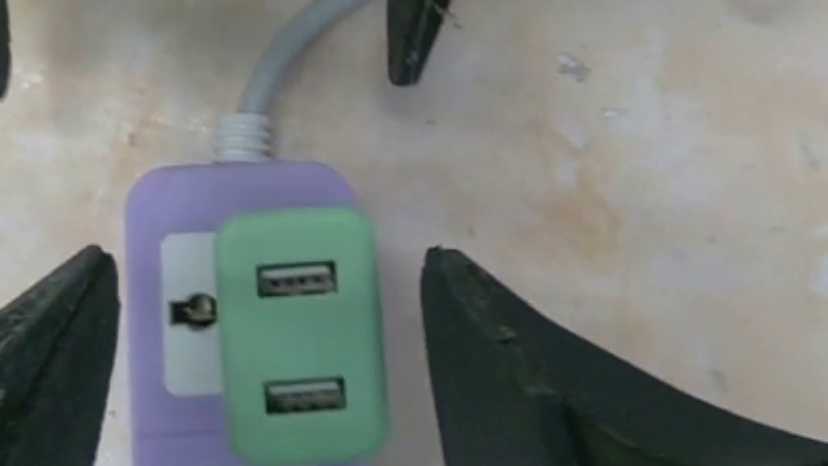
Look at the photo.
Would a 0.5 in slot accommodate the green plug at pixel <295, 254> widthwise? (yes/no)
No.
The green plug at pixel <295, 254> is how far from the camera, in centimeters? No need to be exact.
14 cm.
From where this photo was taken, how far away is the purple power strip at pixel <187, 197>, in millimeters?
185 mm.
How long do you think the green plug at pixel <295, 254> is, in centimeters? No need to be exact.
4 cm.
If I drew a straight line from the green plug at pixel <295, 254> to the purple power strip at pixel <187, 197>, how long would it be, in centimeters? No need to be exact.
5 cm.
